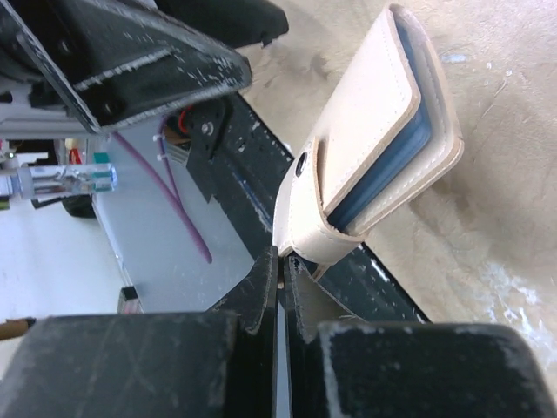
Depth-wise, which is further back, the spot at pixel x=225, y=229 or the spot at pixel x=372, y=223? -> spot at pixel x=225, y=229
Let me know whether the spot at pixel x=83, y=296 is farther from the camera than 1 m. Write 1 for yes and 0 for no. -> 1
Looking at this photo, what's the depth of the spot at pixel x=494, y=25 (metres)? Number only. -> 0.160
